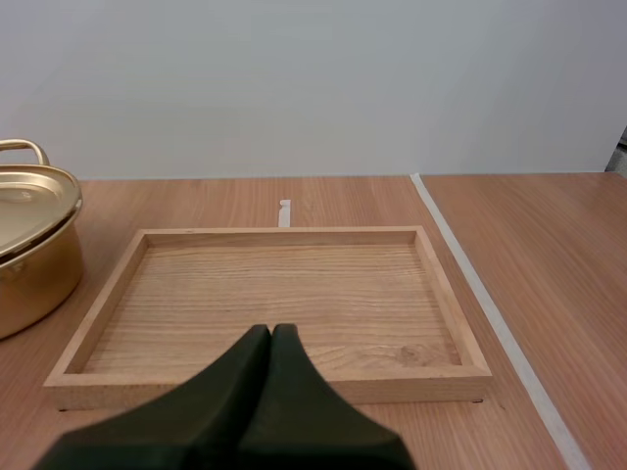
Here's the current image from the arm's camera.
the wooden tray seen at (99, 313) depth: 10 in
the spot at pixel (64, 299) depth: 12 in
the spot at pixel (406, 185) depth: 18 in
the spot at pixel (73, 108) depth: 16 in
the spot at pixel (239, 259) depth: 13 in
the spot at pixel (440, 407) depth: 9 in
